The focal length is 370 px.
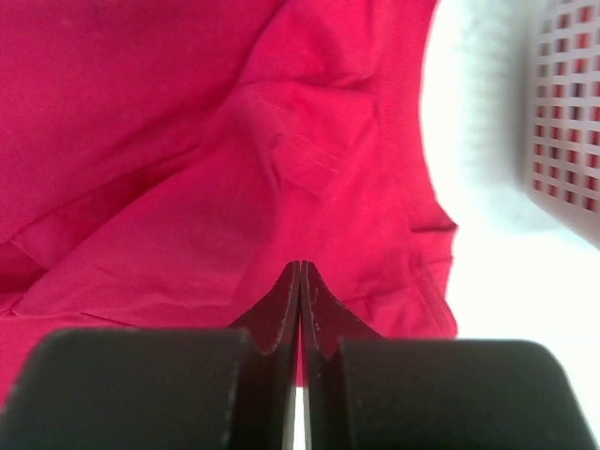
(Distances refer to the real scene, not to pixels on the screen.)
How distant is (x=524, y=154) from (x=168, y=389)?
262 mm

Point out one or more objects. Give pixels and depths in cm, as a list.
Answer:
- cloth (187, 140): 18.2 cm

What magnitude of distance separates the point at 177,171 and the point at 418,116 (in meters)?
0.14

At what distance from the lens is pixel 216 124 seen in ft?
0.58

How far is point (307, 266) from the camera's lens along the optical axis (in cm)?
14.2

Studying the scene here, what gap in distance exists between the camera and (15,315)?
0.17 m

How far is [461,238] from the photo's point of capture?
24.0 centimetres

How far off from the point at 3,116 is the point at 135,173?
59mm

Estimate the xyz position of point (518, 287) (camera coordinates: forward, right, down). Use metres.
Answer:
(0.263, 0.158, 0.042)

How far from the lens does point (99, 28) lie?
0.527 ft

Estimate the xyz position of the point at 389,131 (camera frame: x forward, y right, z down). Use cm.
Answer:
(20.6, 5.0, -5.5)

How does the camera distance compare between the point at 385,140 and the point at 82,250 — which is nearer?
the point at 82,250

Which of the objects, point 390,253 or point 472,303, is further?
point 472,303

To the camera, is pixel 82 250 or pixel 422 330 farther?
pixel 422 330

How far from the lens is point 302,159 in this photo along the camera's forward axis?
187 millimetres

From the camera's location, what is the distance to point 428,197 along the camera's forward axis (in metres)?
0.22

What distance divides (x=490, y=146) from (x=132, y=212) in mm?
209

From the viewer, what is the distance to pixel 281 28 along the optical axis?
0.17 m
